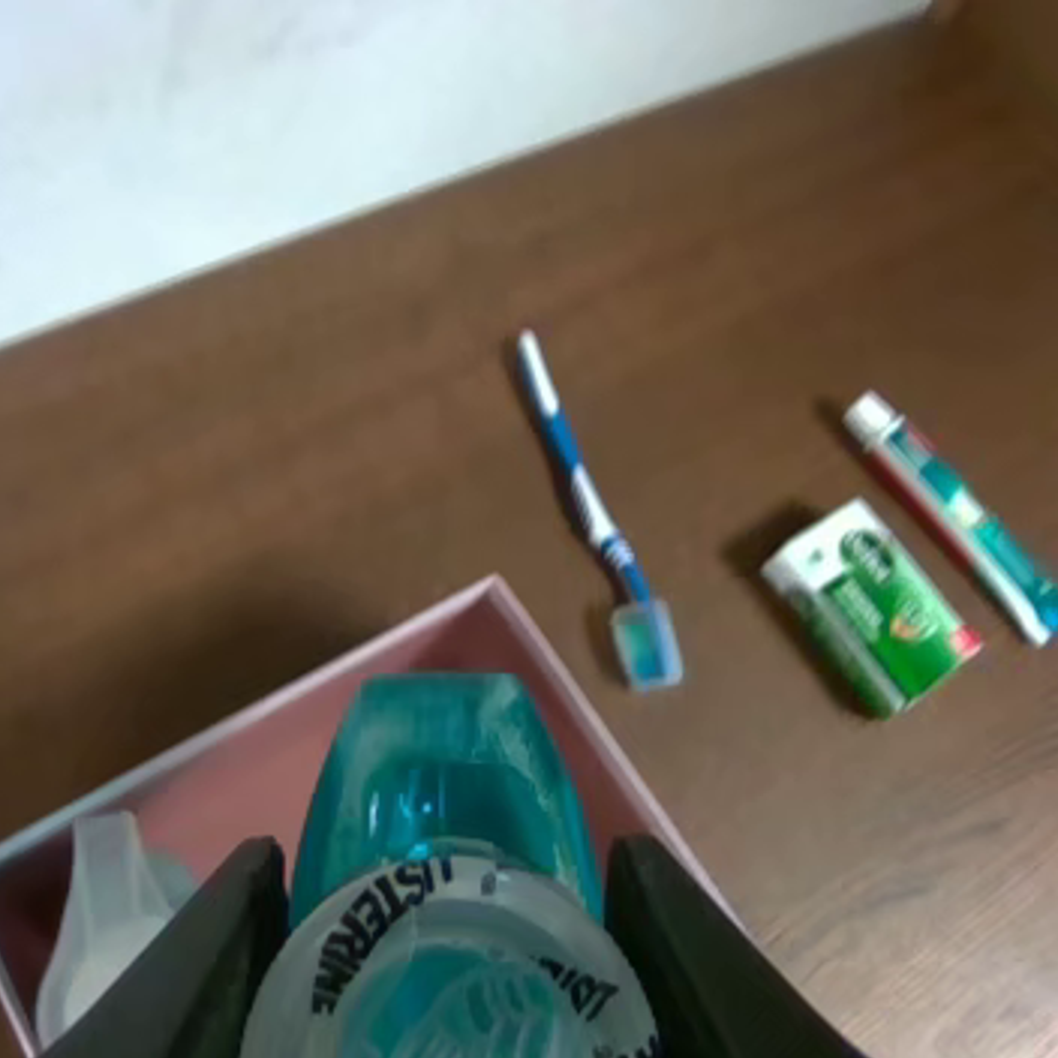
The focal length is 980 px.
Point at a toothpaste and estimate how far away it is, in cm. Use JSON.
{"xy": [921, 476], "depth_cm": 48.1}
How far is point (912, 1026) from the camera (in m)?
0.389
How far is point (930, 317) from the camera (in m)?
0.555
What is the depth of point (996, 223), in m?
0.597
